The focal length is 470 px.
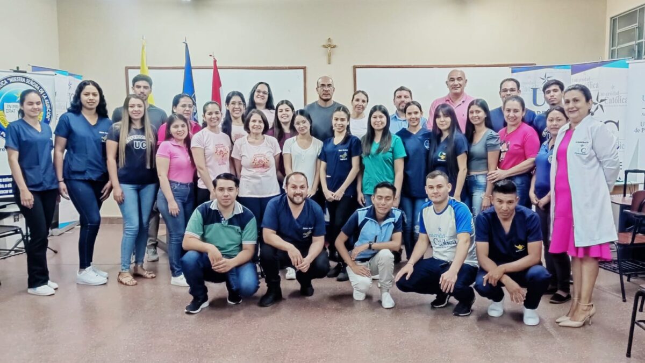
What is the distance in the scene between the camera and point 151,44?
253 inches

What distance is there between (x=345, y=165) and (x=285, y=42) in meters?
3.22

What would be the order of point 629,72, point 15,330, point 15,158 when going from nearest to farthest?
point 15,330
point 15,158
point 629,72

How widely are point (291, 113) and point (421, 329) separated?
84.8 inches

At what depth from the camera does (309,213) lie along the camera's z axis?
133 inches

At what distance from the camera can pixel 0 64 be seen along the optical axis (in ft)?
17.3

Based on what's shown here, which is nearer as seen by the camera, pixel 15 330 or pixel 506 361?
pixel 506 361

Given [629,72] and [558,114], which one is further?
[629,72]

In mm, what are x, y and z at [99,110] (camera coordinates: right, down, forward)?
(-1802, -572, 3789)

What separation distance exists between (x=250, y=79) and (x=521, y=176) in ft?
13.3

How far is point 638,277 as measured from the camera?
3963mm

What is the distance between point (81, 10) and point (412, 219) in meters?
5.39

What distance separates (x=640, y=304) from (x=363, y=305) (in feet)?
6.18

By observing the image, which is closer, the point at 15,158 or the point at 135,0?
the point at 15,158

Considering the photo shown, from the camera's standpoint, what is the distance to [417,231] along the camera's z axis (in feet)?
12.4

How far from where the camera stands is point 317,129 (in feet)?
13.7

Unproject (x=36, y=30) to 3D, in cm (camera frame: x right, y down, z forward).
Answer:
(-361, -191, 593)

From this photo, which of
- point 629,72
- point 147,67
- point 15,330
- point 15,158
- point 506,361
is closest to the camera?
point 506,361

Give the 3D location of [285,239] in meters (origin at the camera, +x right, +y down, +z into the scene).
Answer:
(-0.27, 0.42, 3.41)

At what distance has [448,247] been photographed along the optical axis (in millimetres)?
3164

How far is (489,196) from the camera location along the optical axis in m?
3.58

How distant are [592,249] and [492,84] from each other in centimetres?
410

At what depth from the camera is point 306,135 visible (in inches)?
154
